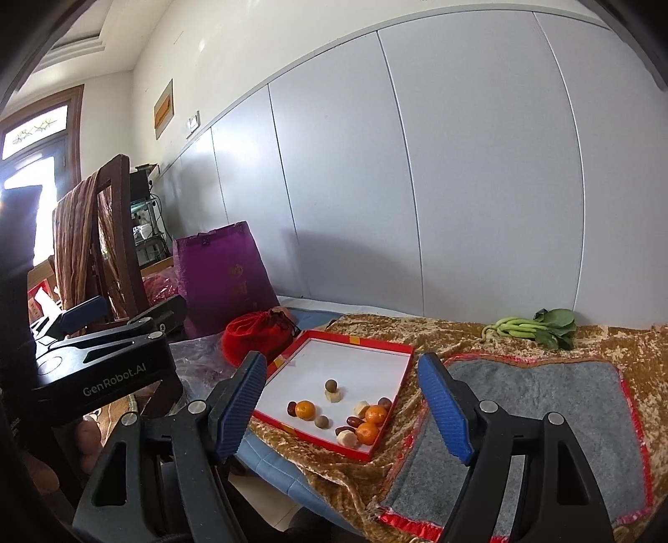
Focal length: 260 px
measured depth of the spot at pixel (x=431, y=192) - 20.1 in
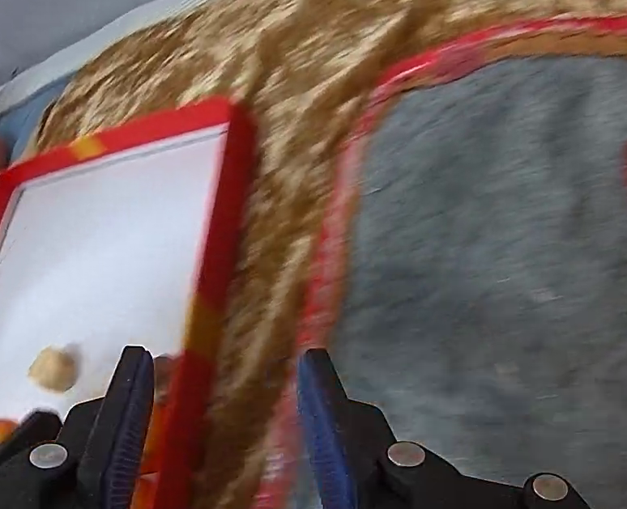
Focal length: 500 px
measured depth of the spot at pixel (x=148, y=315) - 10.2 in
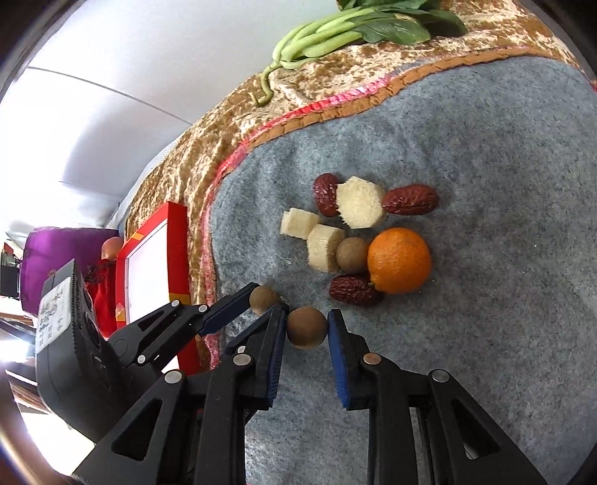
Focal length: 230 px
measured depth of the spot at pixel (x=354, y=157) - 5.5 in
